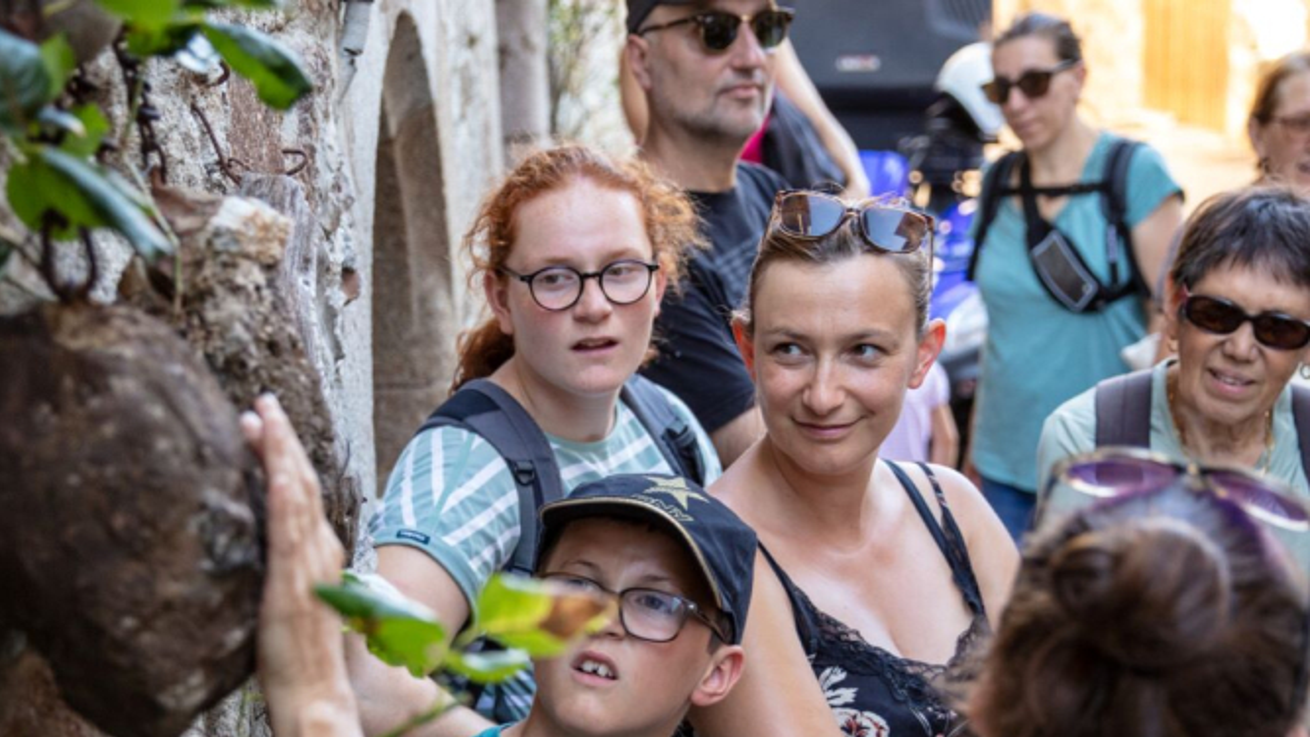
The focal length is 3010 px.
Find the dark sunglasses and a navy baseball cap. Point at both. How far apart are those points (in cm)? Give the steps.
Dark sunglasses: at (859, 215), depth ≈ 266.8 cm
Navy baseball cap: at (678, 519), depth ≈ 230.7 cm
Offset across the image ≈ 35.1 cm
Depth offset = 266.8 − 230.7 = 36.1 cm
Total distance = √(offset across the image² + depth offset²) = √(35.1² + 36.1²) = 50.4 cm
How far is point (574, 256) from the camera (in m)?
2.751
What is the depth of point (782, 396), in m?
2.662
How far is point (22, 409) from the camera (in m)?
1.682
